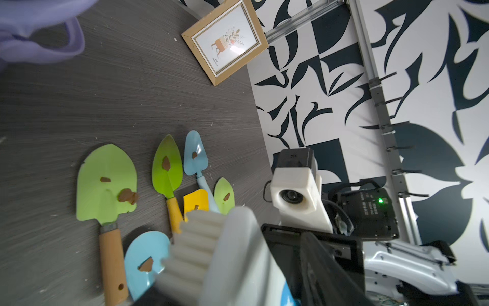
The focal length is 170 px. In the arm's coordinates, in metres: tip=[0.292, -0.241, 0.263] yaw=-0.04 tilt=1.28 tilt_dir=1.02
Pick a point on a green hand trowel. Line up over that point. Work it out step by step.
Green hand trowel: at (107, 176)
Where the gripper would land: (78, 248)
Offset right in the image ≈ -0.002 m
Offset up in the image ≈ 0.082 m
Image right, in the arm's axes = (cos(yaw), sin(yaw)) = (cos(-0.04), sin(-0.04)) = (0.999, -0.040)
Image up, in the arm's axes = (-sin(yaw), cos(yaw)) = (0.040, 0.999)
Move = offset right × image right + offset up × image up = -0.002 × (0.999, -0.040) + 0.082 × (0.040, 0.999) = (0.001, 0.082) m
Goal = tip + move = (0.292, -0.241) + (0.001, 0.082) = (0.293, -0.159) m
Length of the move = √(0.001² + 0.082²) = 0.082 m
Lined up before the move (within 0.02 m)? 0.082 ≥ 0.02, so no
